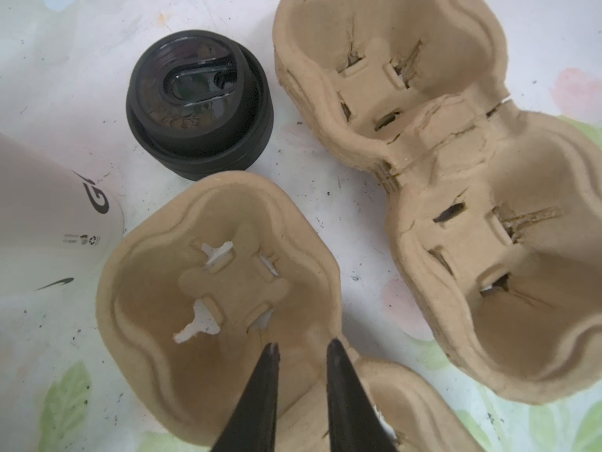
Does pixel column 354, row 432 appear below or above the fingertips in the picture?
Below
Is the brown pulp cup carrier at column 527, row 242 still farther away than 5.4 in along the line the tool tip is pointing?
No
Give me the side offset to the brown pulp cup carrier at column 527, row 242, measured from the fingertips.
Right 5.1 in
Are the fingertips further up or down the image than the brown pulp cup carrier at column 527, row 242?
Down
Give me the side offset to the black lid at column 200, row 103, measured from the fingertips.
Left 2.3 in
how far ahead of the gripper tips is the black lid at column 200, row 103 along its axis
4.0 in
